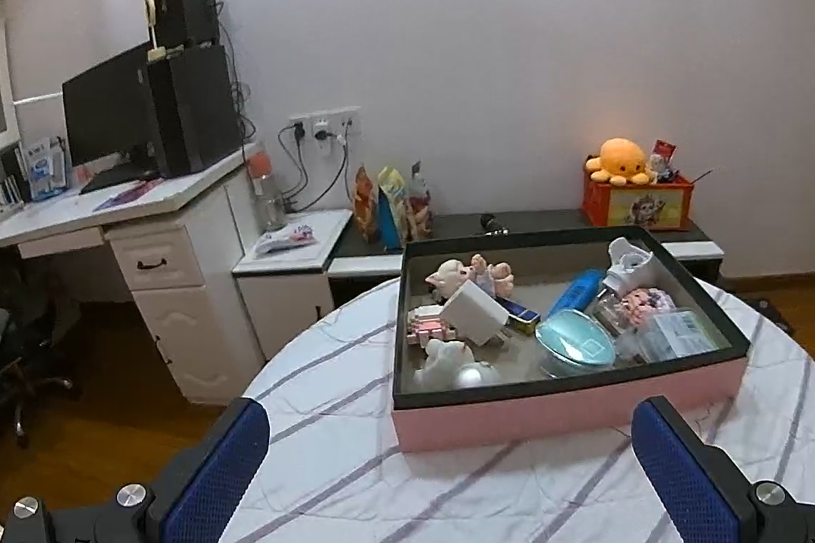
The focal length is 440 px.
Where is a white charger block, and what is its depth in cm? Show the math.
Pixel: (470, 310)
Endpoints: (453, 295), (496, 334)
Apparent size = sqrt((496 - 453)**2 + (334 - 295)**2) = 58 px
Physical size ~ 5.1 cm
Depth = focal length * physical size / apparent size = 440 * 5.1 / 58 = 38.7 cm
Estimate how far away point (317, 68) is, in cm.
126.7
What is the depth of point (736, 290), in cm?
159.8
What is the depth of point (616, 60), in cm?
122.5
